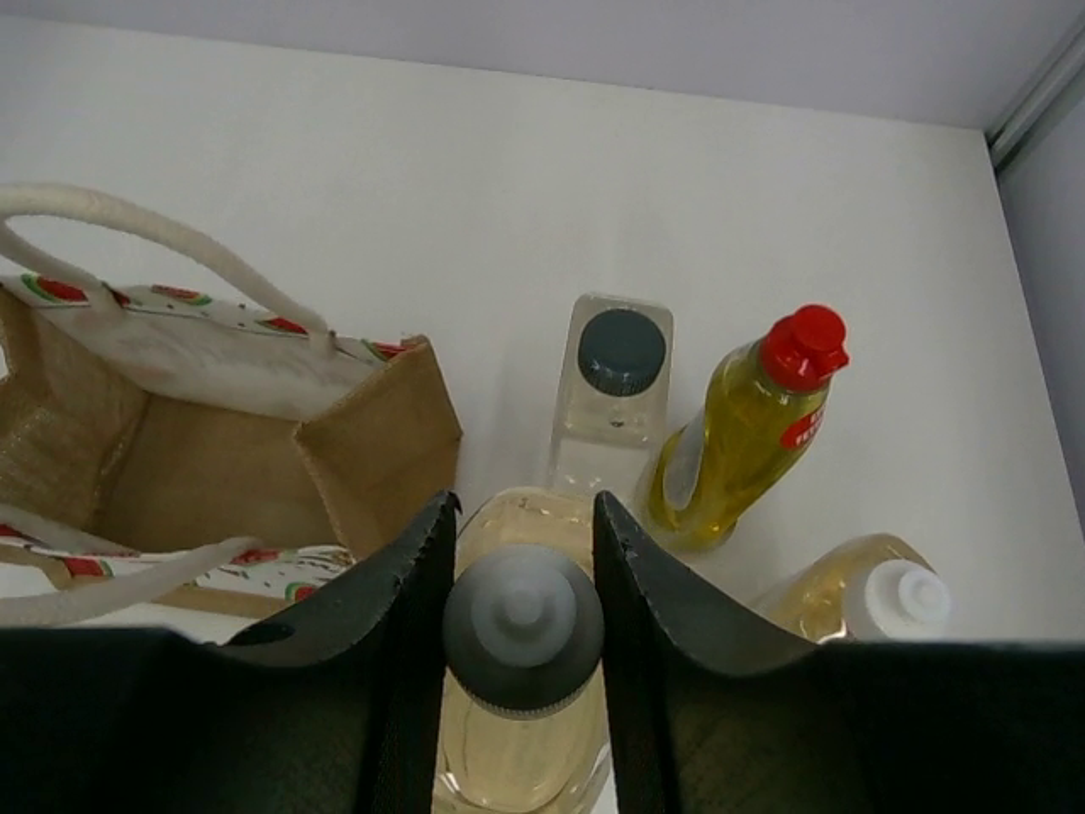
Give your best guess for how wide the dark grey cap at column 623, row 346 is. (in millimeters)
around 35 mm
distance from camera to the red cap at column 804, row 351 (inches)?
around 9.8 in
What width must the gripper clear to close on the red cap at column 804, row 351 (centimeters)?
around 3.3 cm
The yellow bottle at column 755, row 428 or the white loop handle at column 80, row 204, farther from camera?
the yellow bottle
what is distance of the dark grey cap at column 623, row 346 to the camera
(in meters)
around 0.269 m
